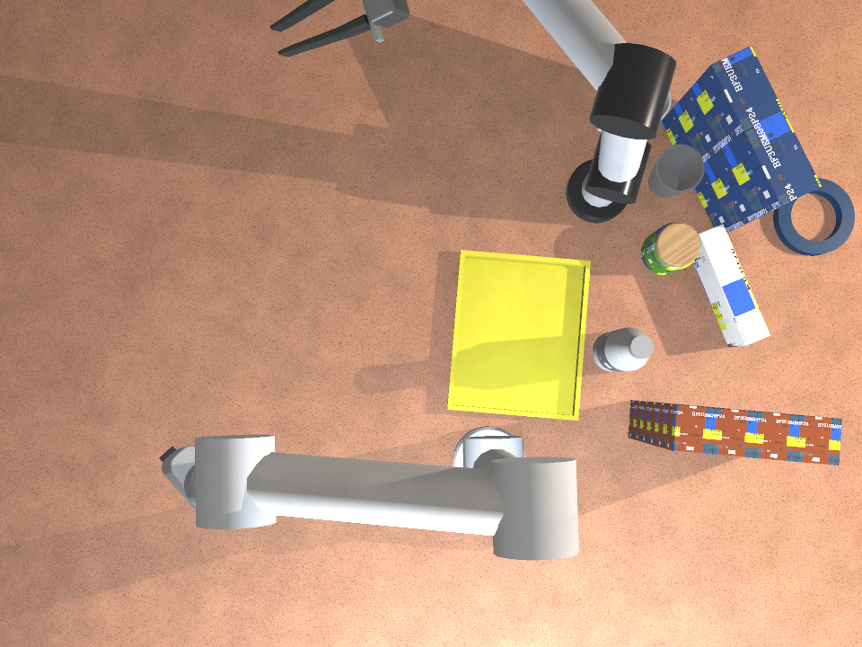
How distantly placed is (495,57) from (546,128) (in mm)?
134

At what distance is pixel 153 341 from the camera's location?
1615 millimetres

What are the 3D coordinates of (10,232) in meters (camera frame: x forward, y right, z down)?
(1.624, -0.636, -0.138)

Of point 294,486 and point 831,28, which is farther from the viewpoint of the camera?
point 831,28

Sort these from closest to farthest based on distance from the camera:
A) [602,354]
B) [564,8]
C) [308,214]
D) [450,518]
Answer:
[450,518] → [564,8] → [602,354] → [308,214]

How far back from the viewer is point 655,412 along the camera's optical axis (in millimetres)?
1427

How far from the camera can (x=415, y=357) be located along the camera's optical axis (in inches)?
63.50

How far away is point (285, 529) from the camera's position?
1600 mm

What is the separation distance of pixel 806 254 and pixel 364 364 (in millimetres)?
684

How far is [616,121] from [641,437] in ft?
1.843

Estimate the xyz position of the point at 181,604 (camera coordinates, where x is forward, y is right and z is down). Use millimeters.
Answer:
(1594, -370, 416)

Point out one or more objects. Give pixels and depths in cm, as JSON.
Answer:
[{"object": "box", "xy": [741, 142], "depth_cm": 135.9}]

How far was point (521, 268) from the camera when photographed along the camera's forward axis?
1617mm

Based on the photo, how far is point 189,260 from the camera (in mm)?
1621

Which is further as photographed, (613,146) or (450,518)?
(613,146)

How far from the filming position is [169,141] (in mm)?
1631

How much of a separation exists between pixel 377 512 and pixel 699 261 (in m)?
0.754

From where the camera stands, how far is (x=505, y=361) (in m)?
1.609
